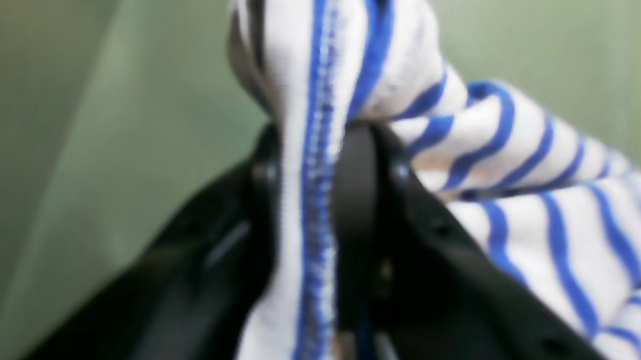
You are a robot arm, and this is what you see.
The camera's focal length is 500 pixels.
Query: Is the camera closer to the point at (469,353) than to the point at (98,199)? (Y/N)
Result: Y.
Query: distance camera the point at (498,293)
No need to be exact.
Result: ~0.07 m.
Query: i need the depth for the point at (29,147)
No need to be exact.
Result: ~0.19 m.
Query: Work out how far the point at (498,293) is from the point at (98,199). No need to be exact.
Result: ~0.17 m.
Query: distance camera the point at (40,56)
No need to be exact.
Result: ~0.21 m.
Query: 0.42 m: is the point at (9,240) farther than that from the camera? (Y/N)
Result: N.
